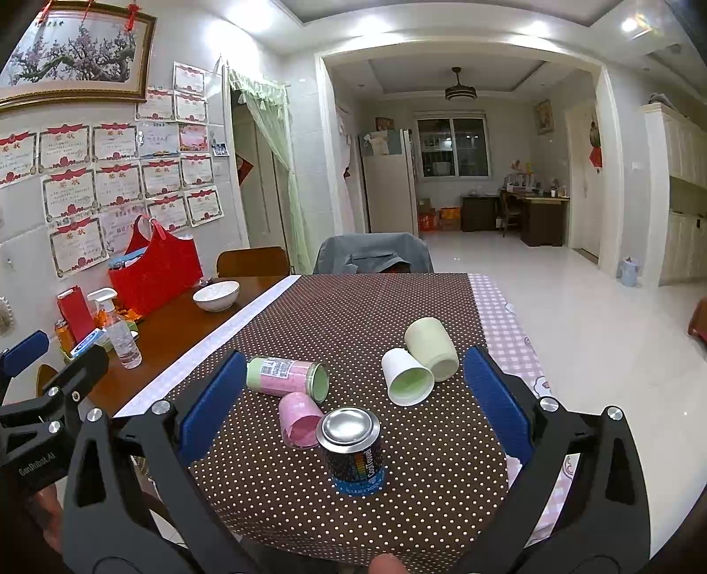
**Question:** Work out how far the red bag at pixel (156, 274) is from the camera's viewpoint.
**Answer:** 86.7 cm

**Question:** Tell me the depth offset from the small pink cup at pixel (300, 421) to the surface at (346, 311).
**Answer:** 39.9 cm

**Question:** The pale green cup at pixel (431, 349) — depth?
**Answer:** 41.6 cm

**Question:** 30 cm — is the dark blue printed cup at pixel (355, 451) closer than that to the camera?
**Answer:** Yes

**Question:** What distance is the brown polka-dot cloth at pixel (353, 309) from the camera at?
**Answer:** 72.1 cm

**Question:** distance camera the pink-and-green cup at pixel (286, 375)
**Answer:** 39.4 cm

**Question:** Tell me the distance from the viewpoint to the surface at (371, 243).
**Answer:** 119.8 cm

**Question:** Give me the depth of the surface at (138, 142).
**Answer:** 86.8 cm

